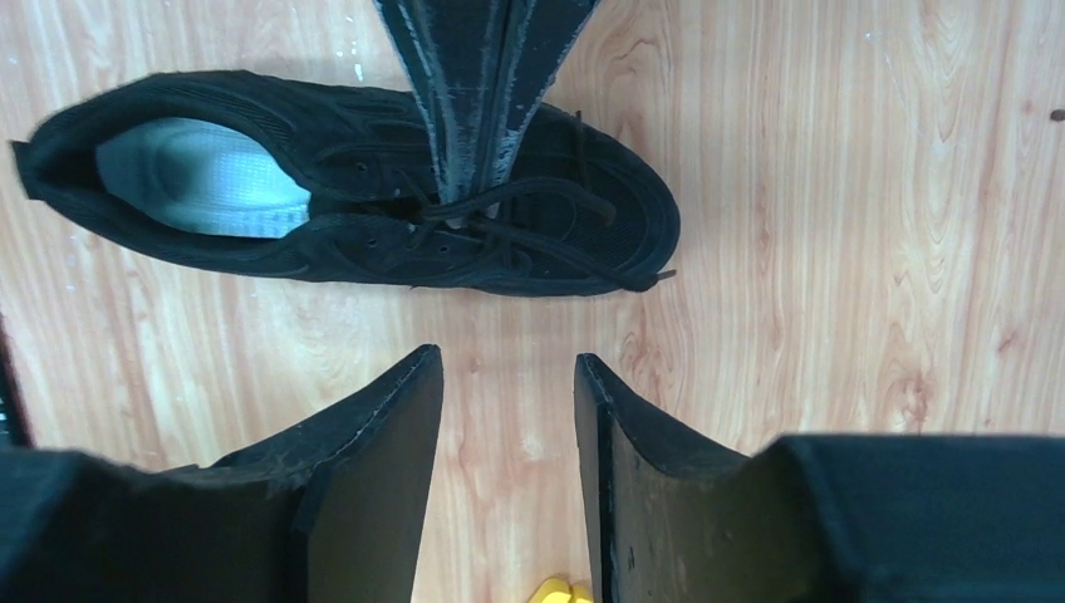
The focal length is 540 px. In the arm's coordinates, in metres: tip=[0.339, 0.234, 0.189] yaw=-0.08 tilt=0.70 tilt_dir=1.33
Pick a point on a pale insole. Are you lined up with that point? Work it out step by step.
Pale insole: pixel (182, 166)
Going straight down, the gripper lands at: (485, 291)
Offset right in the picture ~ -0.135 m
Offset up in the picture ~ 0.060 m
Picture right, in the arm's axes = (cos(yaw), sin(yaw)) = (cos(-0.08), sin(-0.08)) = (0.997, -0.080)
Picture up, in the arm's axes = (-sin(yaw), cos(yaw)) = (0.080, 0.997)
Move = offset right * picture right + offset up * picture up = -0.135 * (0.997, -0.080) + 0.060 * (0.080, 0.997) = (-0.130, 0.071) m
Goal = tip + move = (0.339, 0.234) + (-0.130, 0.071) = (0.209, 0.305) m
Length of the move = sqrt((-0.130)**2 + 0.071**2) = 0.148 m
Lined up (within 0.02 m)? 0.148 >= 0.02, so no
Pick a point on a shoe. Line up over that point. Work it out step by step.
Shoe: pixel (241, 172)
Going straight down, the gripper lands at: (485, 291)
Offset right in the picture ~ -0.111 m
Offset up in the picture ~ 0.057 m
Picture right, in the arm's axes = (cos(yaw), sin(yaw)) = (cos(-0.08), sin(-0.08)) = (0.997, -0.080)
Picture up, in the arm's axes = (-sin(yaw), cos(yaw)) = (0.080, 0.997)
Move = offset right * picture right + offset up * picture up = -0.111 * (0.997, -0.080) + 0.057 * (0.080, 0.997) = (-0.106, 0.066) m
Goal = tip + move = (0.339, 0.234) + (-0.106, 0.066) = (0.233, 0.300) m
Length of the move = sqrt((-0.106)**2 + 0.066**2) = 0.125 m
Lined up before moving (within 0.02 m)? 0.125 >= 0.02, so no
